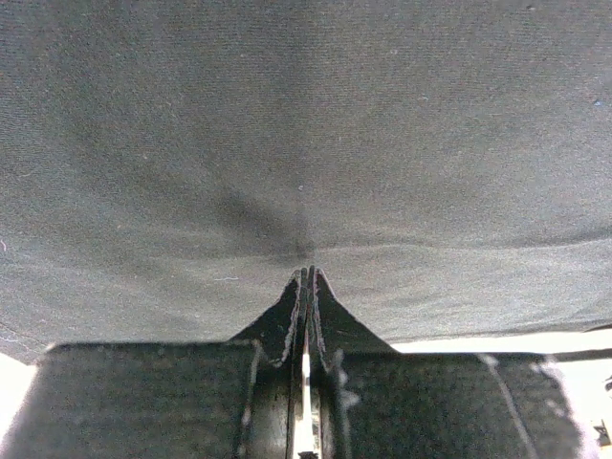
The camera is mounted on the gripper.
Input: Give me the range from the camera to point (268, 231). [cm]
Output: 13.1 centimetres
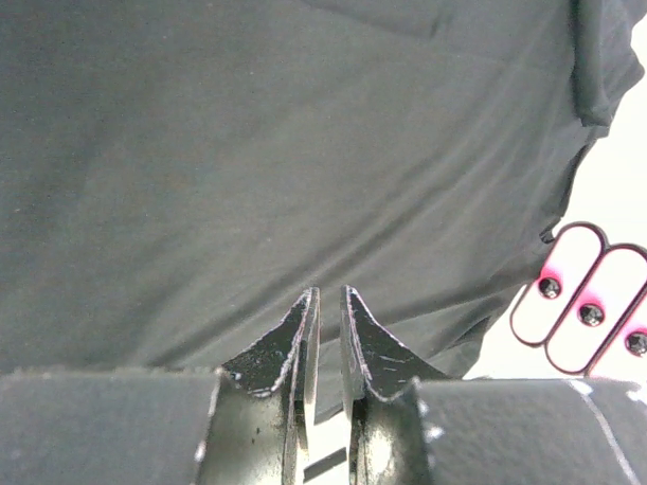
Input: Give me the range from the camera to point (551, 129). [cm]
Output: 40.8 centimetres
